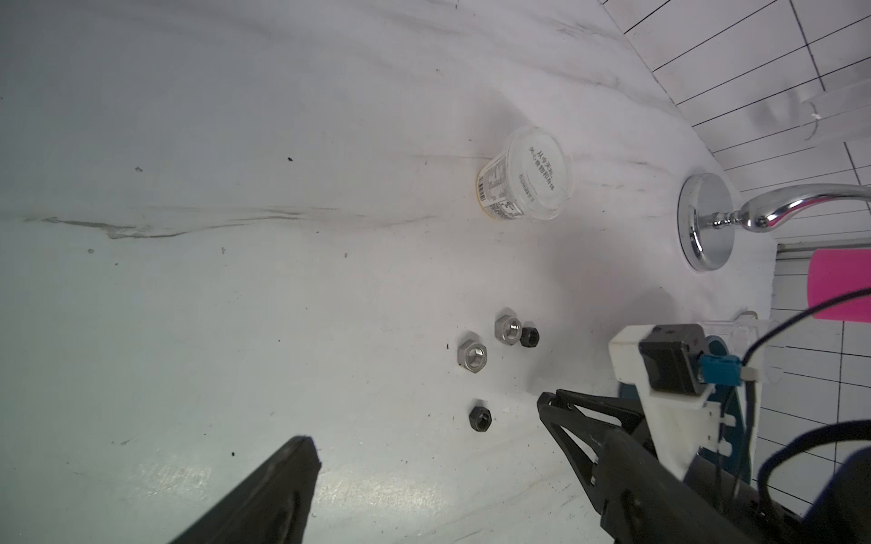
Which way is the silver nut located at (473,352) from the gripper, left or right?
Right

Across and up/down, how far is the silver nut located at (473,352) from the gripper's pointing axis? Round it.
Right by 2 cm, down by 10 cm

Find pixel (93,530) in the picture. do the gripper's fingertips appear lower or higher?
Higher

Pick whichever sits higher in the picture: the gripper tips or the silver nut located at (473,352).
The silver nut located at (473,352)

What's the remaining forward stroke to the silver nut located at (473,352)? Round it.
Roughly 15 cm

